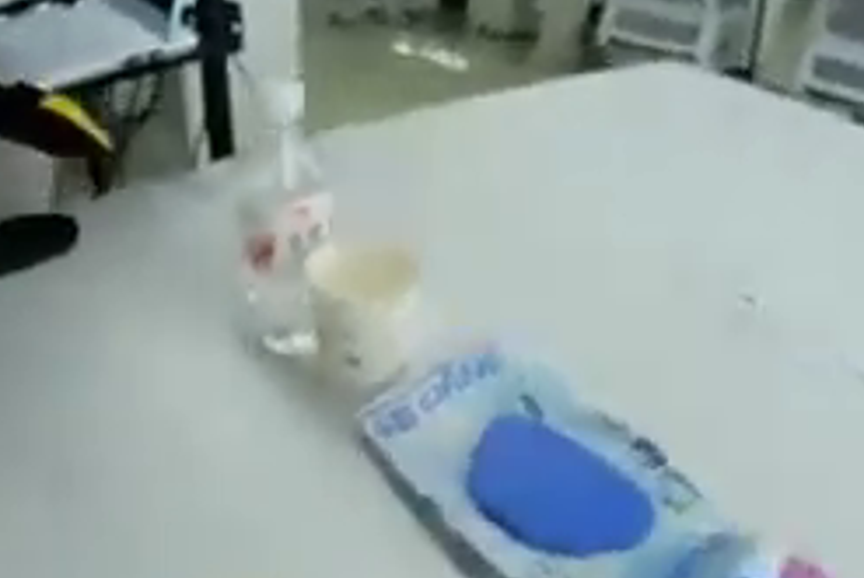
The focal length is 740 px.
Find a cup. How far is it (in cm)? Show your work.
Pixel: (365, 289)
Edge pixels: (363, 246), (363, 387)
Apparent size = 387 - 246 = 141 px
Actual size: about 8.4 cm
Depth = focal length * actual size / apparent size = 740 * 8.4 / 141 = 44.1 cm
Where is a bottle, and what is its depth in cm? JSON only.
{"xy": [285, 194], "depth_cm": 41.6}
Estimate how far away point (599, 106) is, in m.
0.980
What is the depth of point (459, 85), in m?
3.519
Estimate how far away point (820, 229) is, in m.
0.706
